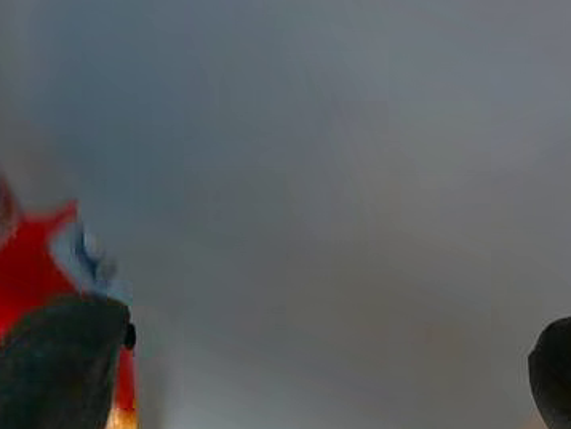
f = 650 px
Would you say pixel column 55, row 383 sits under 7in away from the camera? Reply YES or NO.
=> YES.
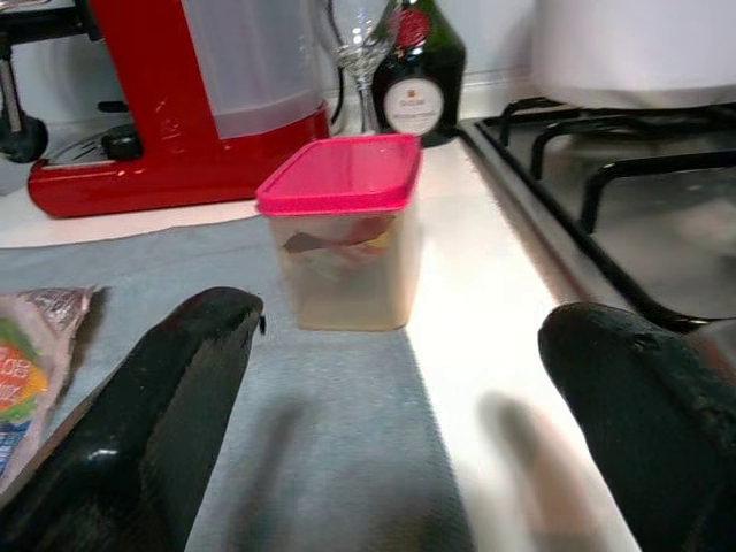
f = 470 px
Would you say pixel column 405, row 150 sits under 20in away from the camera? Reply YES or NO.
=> YES.
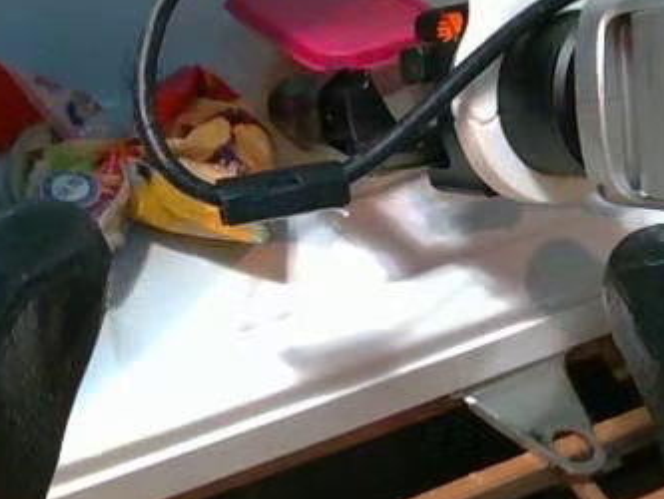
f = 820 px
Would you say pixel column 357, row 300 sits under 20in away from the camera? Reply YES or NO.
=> YES.
